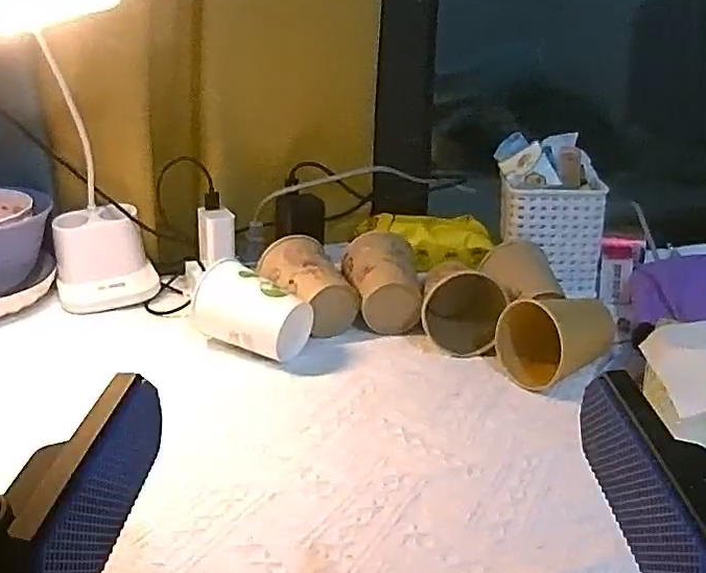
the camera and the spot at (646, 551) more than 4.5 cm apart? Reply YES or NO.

YES

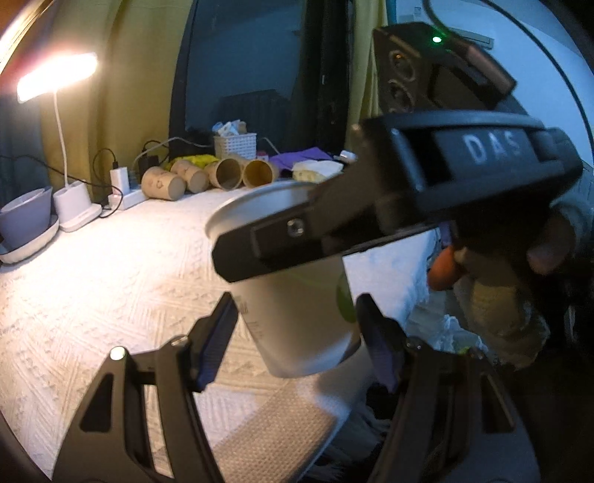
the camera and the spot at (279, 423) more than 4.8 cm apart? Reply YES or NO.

YES

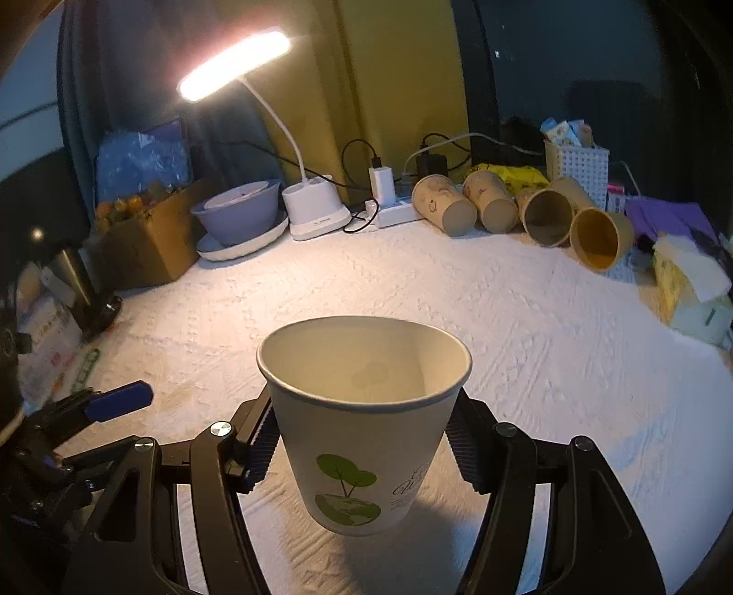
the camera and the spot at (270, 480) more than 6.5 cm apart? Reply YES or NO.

YES

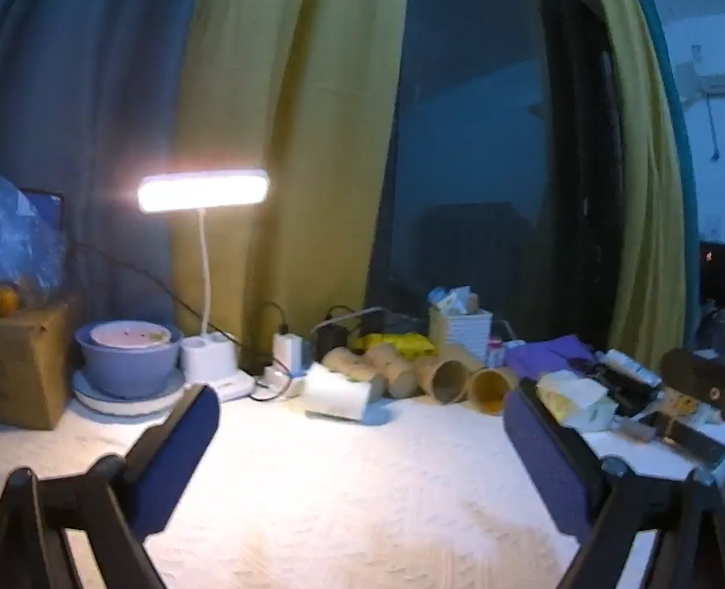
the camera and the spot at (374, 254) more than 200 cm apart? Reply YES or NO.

NO

